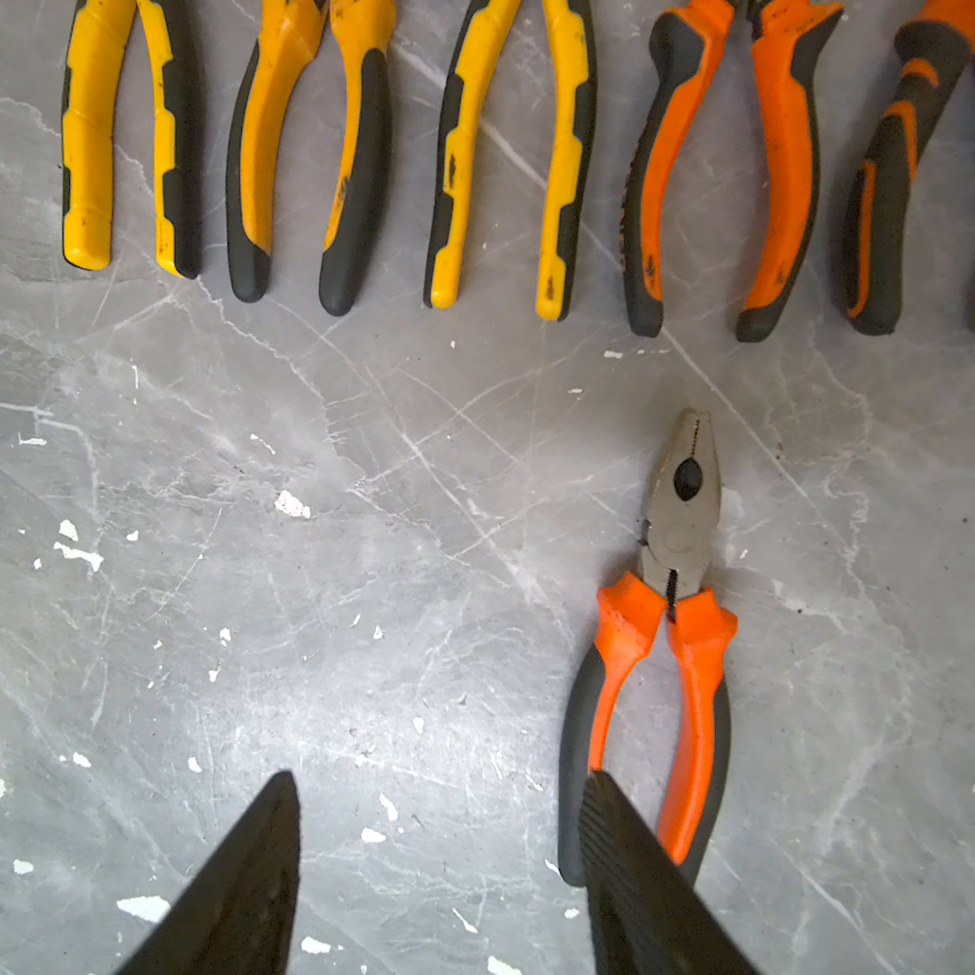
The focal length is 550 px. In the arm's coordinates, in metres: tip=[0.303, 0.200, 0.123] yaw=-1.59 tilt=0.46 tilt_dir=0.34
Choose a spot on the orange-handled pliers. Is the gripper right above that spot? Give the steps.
Orange-handled pliers: at (647, 597)
Spot straight below the gripper: (481, 621)
Offset right in the image ~ 0.056 m
Offset up in the image ~ 0.015 m
Image right, in the arm's axes = (cos(yaw), sin(yaw)) = (cos(-1.59), sin(-1.59)) = (-0.019, -1.000)
Image up, in the arm's axes = (-sin(yaw), cos(yaw)) = (1.000, -0.019)
Move = offset right * image right + offset up * image up = 0.056 * (-0.019, -1.000) + 0.015 * (1.000, -0.019) = (0.014, -0.056) m
Goal = tip + move = (0.303, 0.200) + (0.014, -0.056) = (0.317, 0.144) m
Distance to move = sqrt(0.014**2 + (-0.056)**2) = 0.058 m
Lined up (within 0.02 m)? 0.058 >= 0.02, so no
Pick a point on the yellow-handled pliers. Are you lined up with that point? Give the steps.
Yellow-handled pliers: at (571, 72)
Spot straight below the gripper: (481, 621)
Offset right in the image ~ 0.028 m
Offset up in the image ~ 0.174 m
Image right, in the arm's axes = (cos(yaw), sin(yaw)) = (cos(-1.59), sin(-1.59)) = (-0.019, -1.000)
Image up, in the arm's axes = (-sin(yaw), cos(yaw)) = (1.000, -0.019)
Move = offset right * image right + offset up * image up = 0.028 * (-0.019, -1.000) + 0.174 * (1.000, -0.019) = (0.173, -0.031) m
Goal = tip + move = (0.303, 0.200) + (0.173, -0.031) = (0.476, 0.169) m
Distance to move = sqrt(0.173**2 + (-0.031)**2) = 0.176 m
Lined up (within 0.02 m)? 0.176 >= 0.02, so no
